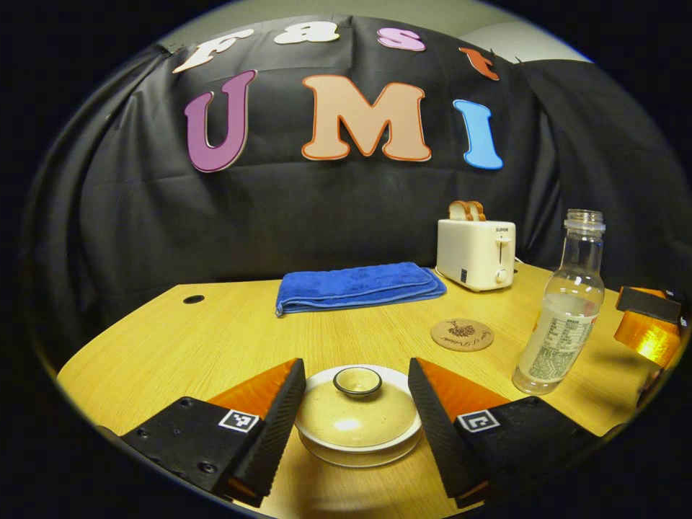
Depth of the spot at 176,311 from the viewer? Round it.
0.38 m.
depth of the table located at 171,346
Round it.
0.25 m.
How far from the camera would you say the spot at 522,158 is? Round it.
0.48 m.
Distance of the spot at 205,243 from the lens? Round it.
0.54 m.
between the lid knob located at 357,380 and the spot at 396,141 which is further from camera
The spot at 396,141.
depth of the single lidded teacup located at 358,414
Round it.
0.10 m.
